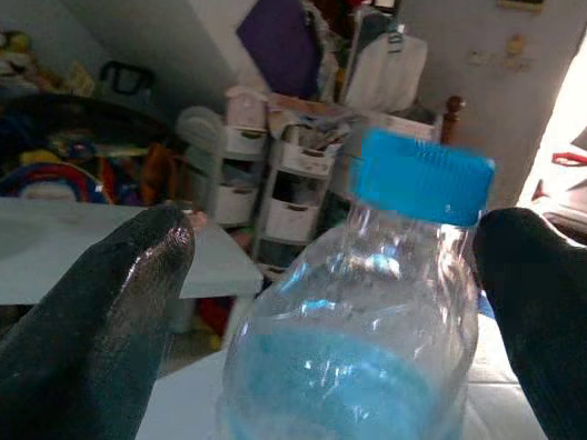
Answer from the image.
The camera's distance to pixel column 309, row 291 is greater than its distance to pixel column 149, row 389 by 2.7 cm.
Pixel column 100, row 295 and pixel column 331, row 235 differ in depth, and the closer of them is pixel column 100, row 295.
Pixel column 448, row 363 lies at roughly 10.5 cm from the camera.
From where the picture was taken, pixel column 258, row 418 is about 10.1 cm away.
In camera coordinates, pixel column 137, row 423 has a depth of 7.5 cm.
